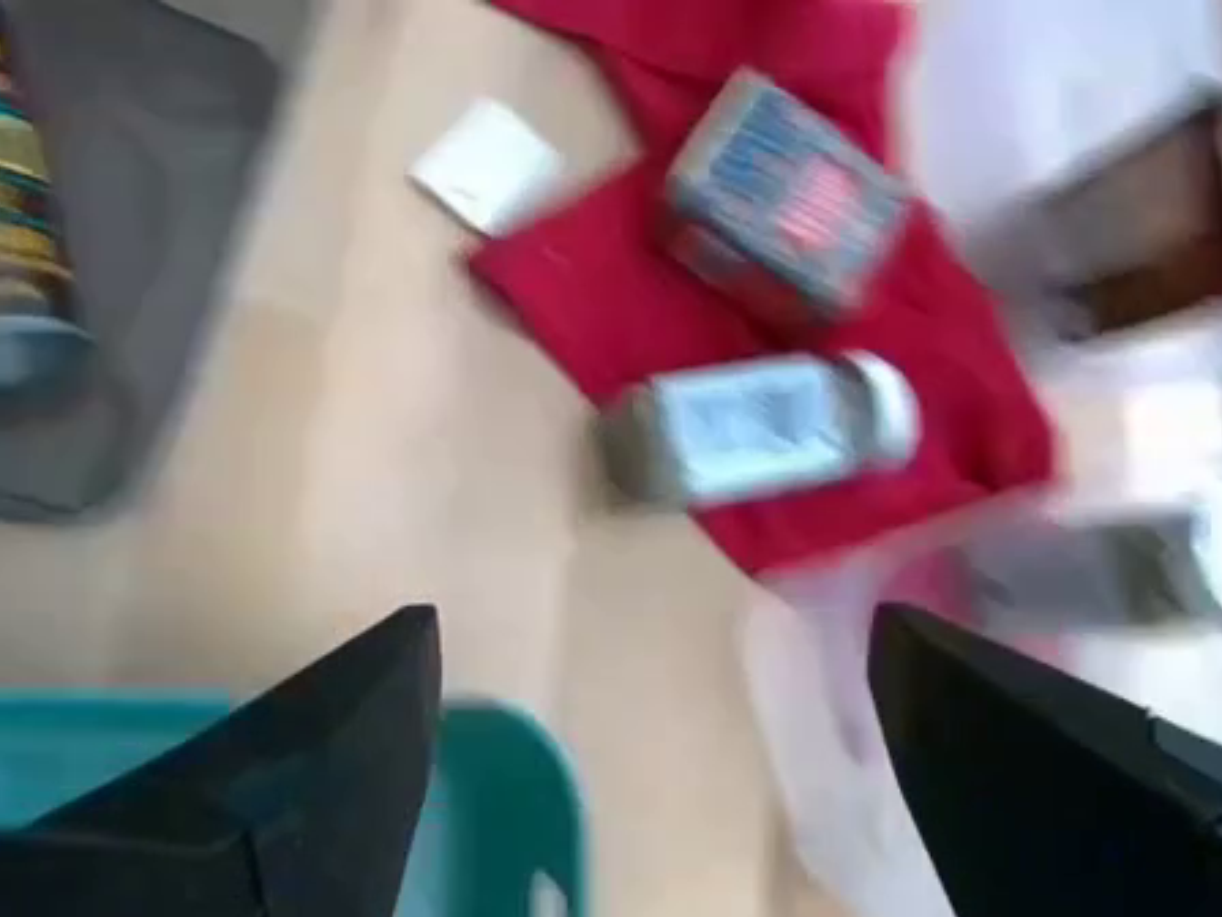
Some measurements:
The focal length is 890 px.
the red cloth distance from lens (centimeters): 34.0
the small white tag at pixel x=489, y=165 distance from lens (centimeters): 33.7
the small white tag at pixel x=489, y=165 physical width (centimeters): 4.3
